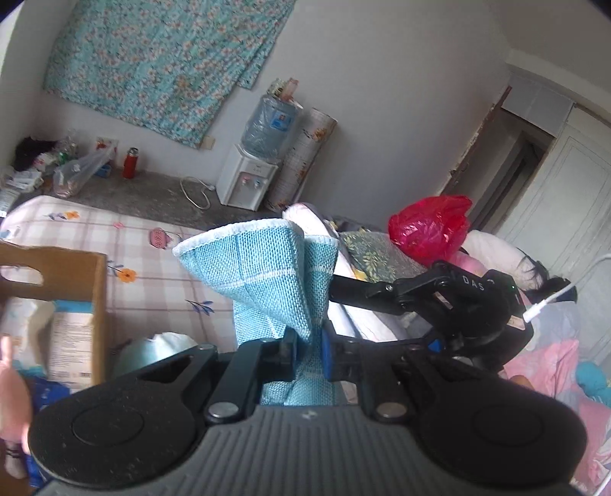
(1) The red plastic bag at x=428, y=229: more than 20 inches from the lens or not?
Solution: yes
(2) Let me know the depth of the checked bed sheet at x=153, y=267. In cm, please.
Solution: 47 centimeters
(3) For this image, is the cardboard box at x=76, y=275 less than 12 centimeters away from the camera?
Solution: no
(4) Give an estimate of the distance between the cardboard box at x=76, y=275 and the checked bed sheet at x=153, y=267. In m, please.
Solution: 0.19 meters
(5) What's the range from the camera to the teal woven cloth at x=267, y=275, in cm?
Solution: 12 centimeters
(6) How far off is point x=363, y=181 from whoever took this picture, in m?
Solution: 2.33 meters
